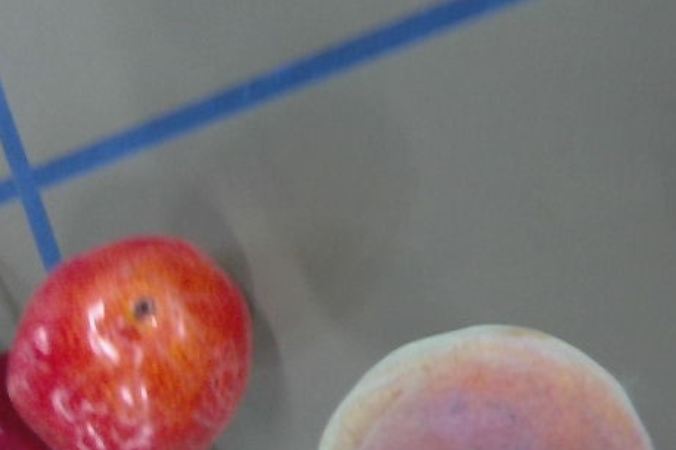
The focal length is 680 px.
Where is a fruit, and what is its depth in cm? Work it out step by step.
Position in the image: (132, 350)
Opposite edges: (50, 274), (215, 438)
Size in the image = √((215 − 50)² + (438 − 274)²) = 233 px
True size ≈ 7.4 cm
Depth = focal length × true size ÷ size in the image = 680 × 7.4 ÷ 233 = 21.6 cm
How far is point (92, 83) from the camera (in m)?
0.273
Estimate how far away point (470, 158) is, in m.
0.242
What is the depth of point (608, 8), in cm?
22.7
